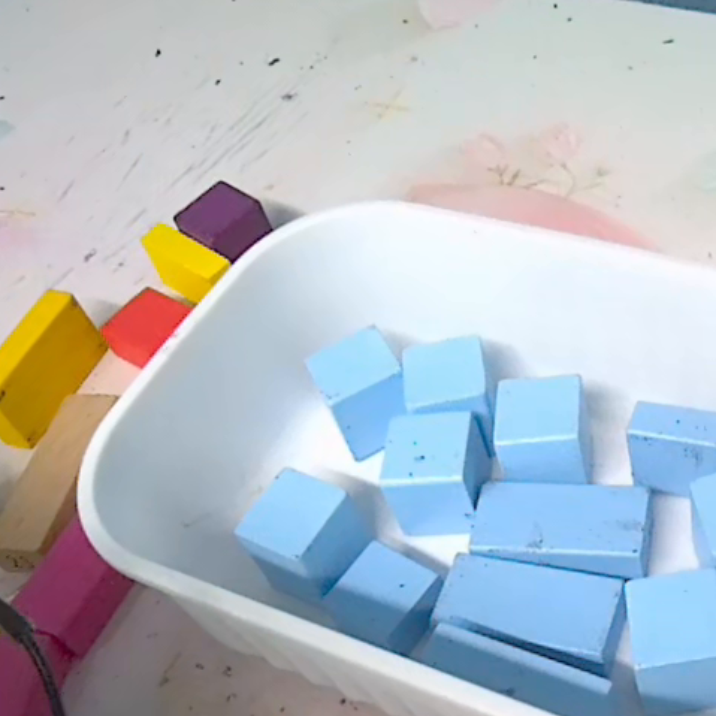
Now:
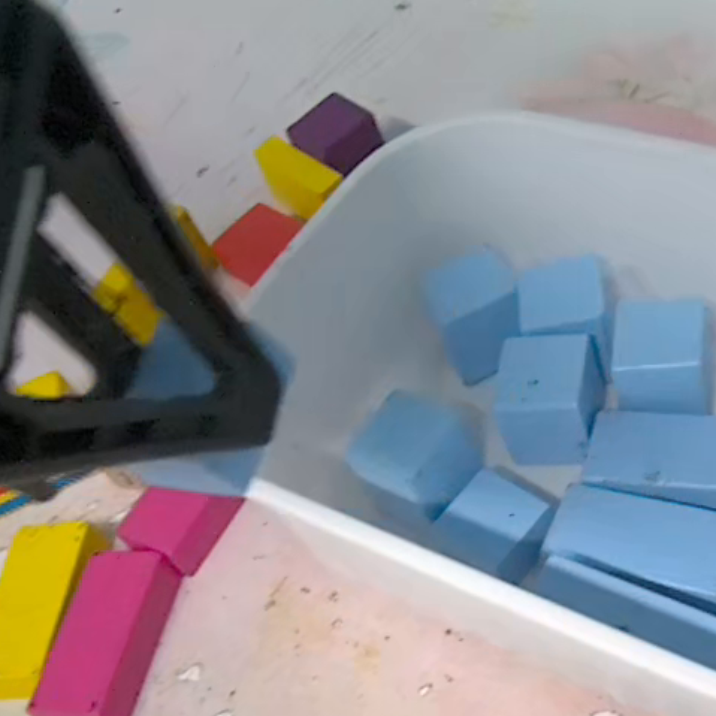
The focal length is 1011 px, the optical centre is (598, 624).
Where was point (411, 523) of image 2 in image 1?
[303, 598]
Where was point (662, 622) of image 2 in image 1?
[547, 683]
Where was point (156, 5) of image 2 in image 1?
[42, 93]
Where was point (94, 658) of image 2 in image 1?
out of view
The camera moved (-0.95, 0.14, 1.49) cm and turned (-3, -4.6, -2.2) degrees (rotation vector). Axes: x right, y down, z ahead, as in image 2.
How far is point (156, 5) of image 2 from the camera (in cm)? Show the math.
Same point in image 1: (42, 93)
Lens distortion: small, but non-square pixels can throw off triangulation
Estimated depth ≈ 58.2 cm
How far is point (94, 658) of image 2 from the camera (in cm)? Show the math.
Same point in image 1: out of view, so can't triangulate
Estimated depth ≈ 34.1 cm
